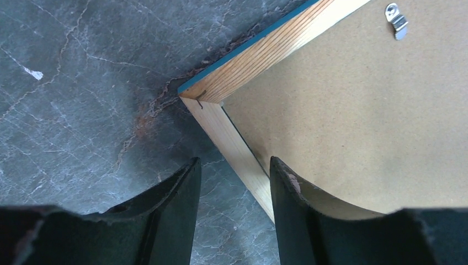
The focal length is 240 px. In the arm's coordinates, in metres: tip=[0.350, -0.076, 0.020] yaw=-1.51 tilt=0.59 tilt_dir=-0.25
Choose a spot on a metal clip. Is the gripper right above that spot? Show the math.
Metal clip: pixel (395, 17)
Going straight down, the gripper lands at: (234, 162)
Offset right in the picture ≈ 0.098 m
Offset up in the picture ≈ 0.085 m
Picture right, in the arm's axes = (cos(yaw), sin(yaw)) = (cos(-1.51), sin(-1.51)) = (0.061, -0.998)
Picture up, in the arm's axes = (-sin(yaw), cos(yaw)) = (0.998, 0.061)
Move = offset right × picture right + offset up × picture up = 0.098 × (0.061, -0.998) + 0.085 × (0.998, 0.061) = (0.091, -0.093) m
New position = tip + move = (0.350, -0.076) + (0.091, -0.093) = (0.441, -0.169) m
Length of the move = √(0.091² + (-0.093)²) = 0.130 m
Lined up (within 0.02 m)? 0.130 ≥ 0.02, so no
